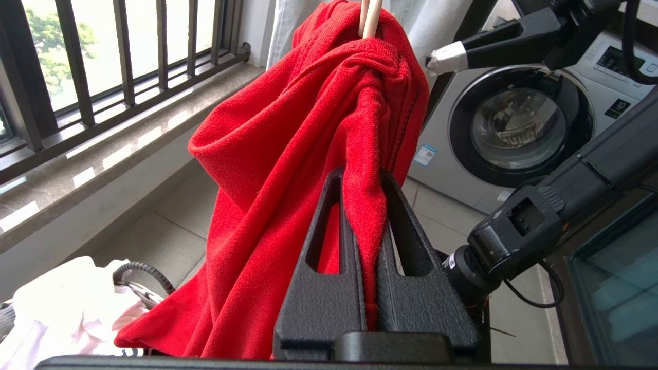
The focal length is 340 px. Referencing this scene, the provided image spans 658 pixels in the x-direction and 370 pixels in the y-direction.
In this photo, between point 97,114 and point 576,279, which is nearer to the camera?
point 97,114

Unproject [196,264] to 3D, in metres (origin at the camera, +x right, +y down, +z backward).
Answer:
(-0.399, 0.226, -1.001)

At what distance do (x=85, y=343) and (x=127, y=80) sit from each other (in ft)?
2.109

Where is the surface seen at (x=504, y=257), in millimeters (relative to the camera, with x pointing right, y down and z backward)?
(237, 91, -447)

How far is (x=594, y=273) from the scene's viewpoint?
52.95 inches

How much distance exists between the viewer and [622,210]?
125.0cm

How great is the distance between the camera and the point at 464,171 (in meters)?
1.464

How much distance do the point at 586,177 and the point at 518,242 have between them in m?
0.115

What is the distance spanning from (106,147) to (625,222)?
1.776m

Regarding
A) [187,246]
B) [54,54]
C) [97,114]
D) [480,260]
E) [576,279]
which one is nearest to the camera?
[480,260]

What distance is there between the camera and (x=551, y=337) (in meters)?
1.200

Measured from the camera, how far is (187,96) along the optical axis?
111.9cm

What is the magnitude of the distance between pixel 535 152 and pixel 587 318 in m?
0.670

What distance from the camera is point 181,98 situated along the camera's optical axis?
43.11 inches

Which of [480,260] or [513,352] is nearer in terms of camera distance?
[480,260]

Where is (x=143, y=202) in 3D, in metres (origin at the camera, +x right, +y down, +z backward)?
(-0.570, 0.038, -1.021)

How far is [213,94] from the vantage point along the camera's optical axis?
3.858 ft

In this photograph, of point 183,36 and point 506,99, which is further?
point 506,99

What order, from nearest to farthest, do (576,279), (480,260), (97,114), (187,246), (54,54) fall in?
(480,260) < (54,54) < (97,114) < (187,246) < (576,279)

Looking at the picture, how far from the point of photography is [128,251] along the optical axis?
96.2cm

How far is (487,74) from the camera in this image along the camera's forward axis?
121.0cm

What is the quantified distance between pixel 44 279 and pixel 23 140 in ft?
1.245

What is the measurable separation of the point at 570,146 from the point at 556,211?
3.872 feet
